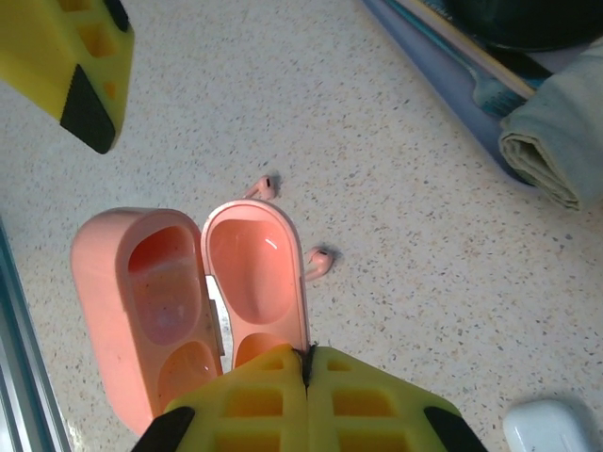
- the surface at 349,38 vs the surface at 578,365 farther: surface at 349,38
- Euclidean distance the surface at 260,338 to the surface at 107,165 (cm): 40
- the surface at 390,102–the surface at 187,371 distance (cm): 31
- camera depth of the surface at 187,371 (cm): 9
- the surface at 34,417 distance from lens (cm): 35
